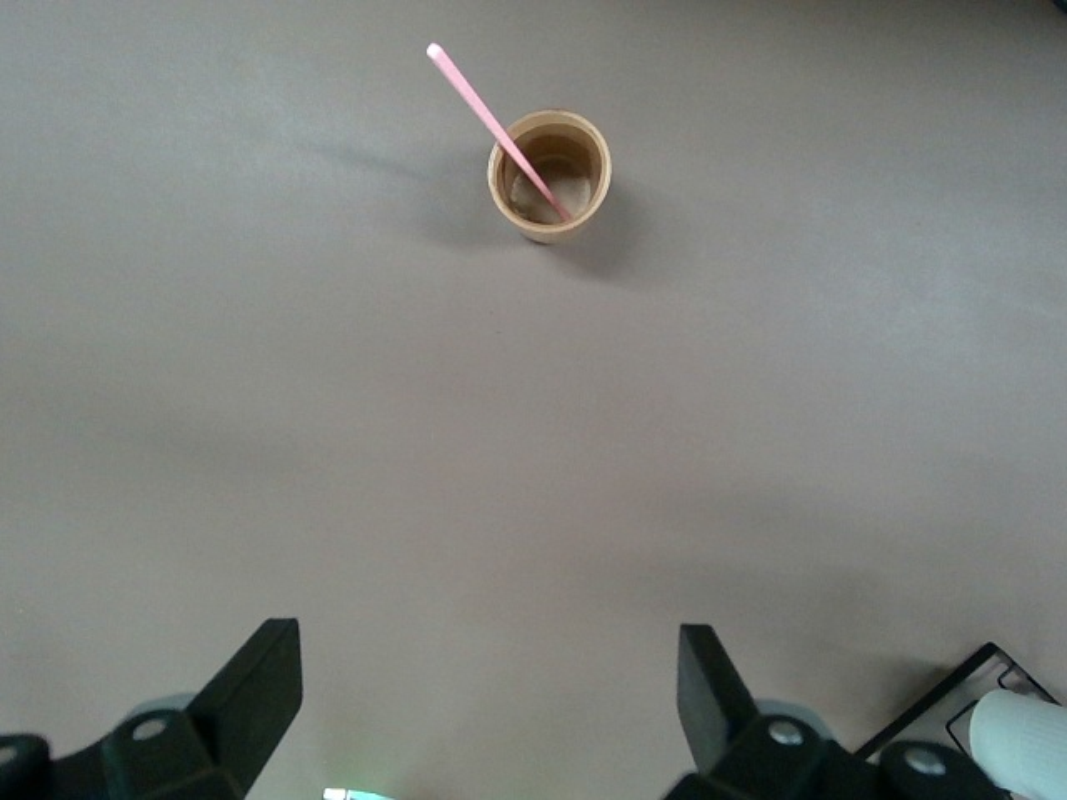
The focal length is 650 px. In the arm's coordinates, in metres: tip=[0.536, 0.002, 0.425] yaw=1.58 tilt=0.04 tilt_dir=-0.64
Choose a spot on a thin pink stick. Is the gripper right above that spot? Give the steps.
Thin pink stick: at (435, 50)
Where the gripper would land: (533, 397)
Gap right in the picture ≈ -0.043 m
Gap up in the picture ≈ 0.217 m
Picture right, in the arm's axes = (cos(yaw), sin(yaw)) = (cos(1.58), sin(1.58)) = (-0.009, 1.000)
Picture up, in the arm's axes = (-sin(yaw), cos(yaw)) = (-1.000, -0.009)
Move = gap right * picture right + gap up * picture up = -0.043 * (-0.009, 1.000) + 0.217 * (-1.000, -0.009) = (-0.217, -0.045) m
New position = tip + move = (0.536, 0.002) + (-0.217, -0.045) = (0.319, -0.043) m
Distance to move = sqrt((-0.217)^2 + (-0.045)^2) = 0.222 m
Lined up (within 0.02 m)? 0.222 >= 0.02, so no
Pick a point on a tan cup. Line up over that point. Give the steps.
Tan cup: at (561, 142)
Where the gripper would land: (533, 397)
Gap right in the picture ≈ 0.025 m
Gap up in the picture ≈ 0.203 m
Picture right, in the arm's axes = (cos(yaw), sin(yaw)) = (cos(1.58), sin(1.58)) = (-0.009, 1.000)
Picture up, in the arm's axes = (-sin(yaw), cos(yaw)) = (-1.000, -0.009)
Move = gap right * picture right + gap up * picture up = 0.025 * (-0.009, 1.000) + 0.203 * (-1.000, -0.009) = (-0.203, 0.023) m
New position = tip + move = (0.536, 0.002) + (-0.203, 0.023) = (0.333, 0.025) m
Distance to move = sqrt((-0.203)^2 + 0.023^2) = 0.204 m
Lined up before the move (within 0.02 m)? 0.204 >= 0.02, so no
